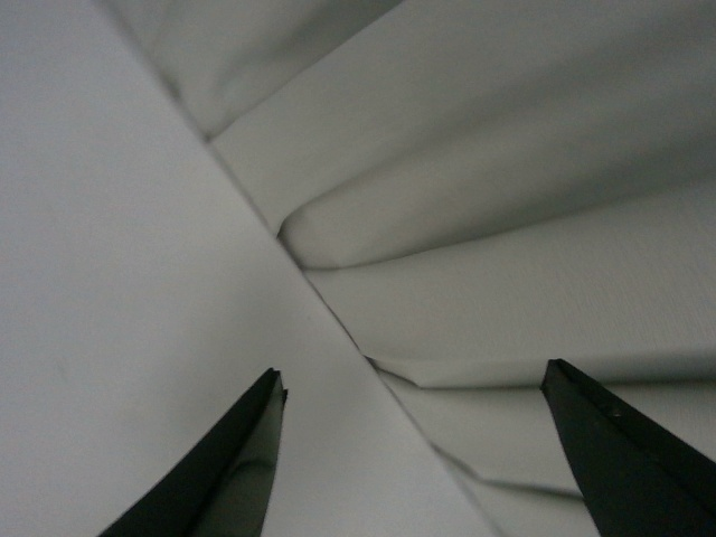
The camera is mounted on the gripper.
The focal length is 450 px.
> How far off is the spot at (x=150, y=349) from whoever took this picture? In centimetres, please. No need to be exact. Number only.
28
> Work out how far the spot at (x=465, y=132) is from the camera's viewpoint. In centimetres, please. No need to be exact. Number only.
20
> What's the range from the camera to the spot at (x=418, y=308)? In centimetres, please. No need to be exact. Number only.
29
> Where along the depth axis is the spot at (x=417, y=272), counting from the camera? In centimetres, please. No need to be exact. Number only.
28
> Compute the norm of the vector from the spot at (x=497, y=333) to the spot at (x=465, y=132). In centimetres, please. No need to be exact. Number only.
11
> nearer the camera? the spot at (x=94, y=363) or the spot at (x=613, y=166)
spot at (x=613, y=166)
> distance the spot at (x=613, y=166) and the spot at (x=418, y=308)
In centimetres, please. No need to be exact. Number only.
14
